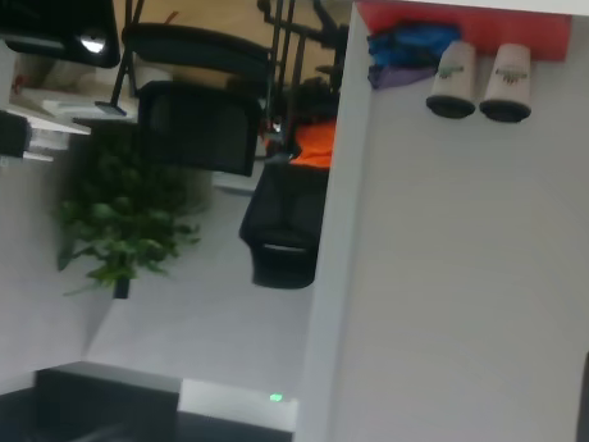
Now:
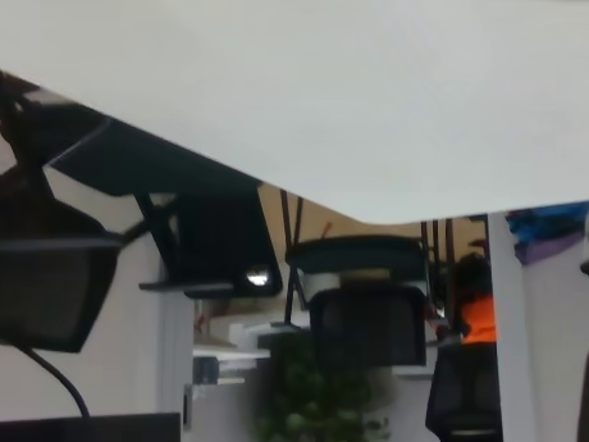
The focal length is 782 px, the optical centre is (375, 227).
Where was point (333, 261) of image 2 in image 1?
[174, 52]
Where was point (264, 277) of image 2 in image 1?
[100, 45]
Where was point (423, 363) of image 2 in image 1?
[248, 174]
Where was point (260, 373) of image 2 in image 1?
[71, 157]
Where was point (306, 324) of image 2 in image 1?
[133, 111]
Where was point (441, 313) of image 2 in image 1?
[277, 128]
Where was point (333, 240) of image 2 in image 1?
[178, 28]
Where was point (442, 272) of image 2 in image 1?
[285, 89]
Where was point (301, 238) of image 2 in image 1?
[141, 20]
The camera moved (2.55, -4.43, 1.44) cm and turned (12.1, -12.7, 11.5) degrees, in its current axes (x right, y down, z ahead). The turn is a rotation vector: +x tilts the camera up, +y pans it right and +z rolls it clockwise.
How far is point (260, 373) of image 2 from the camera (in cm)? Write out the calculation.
Same point in image 1: (71, 157)
Lens distortion: small
Without the rotation = (71, 157) rotated by (-12.1, 12.7, -11.5) degrees = (264, 364)
Disparity in y = 364 − 373 = -9 px, too small to triangulate
Depth by eye ≈ 380.9 cm
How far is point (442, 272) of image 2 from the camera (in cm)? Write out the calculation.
Same point in image 1: (285, 89)
Lens distortion: small
Without the rotation = (285, 89) rotated by (-12.1, 12.7, -11.5) degrees = (450, 258)
Disparity in y = 258 − 272 = -14 px
Pixels from centre = 258 − 227 = 31 px
Depth = (focal length × move down − pixels from centre × move ahead) ÷ disparity = (782 × (-4.43) − 31 × 1.44) ÷ (-14) = (-3464.26 − 44.64) ÷ (-14) = -3508.9 ÷ (-14) = 250.6 cm
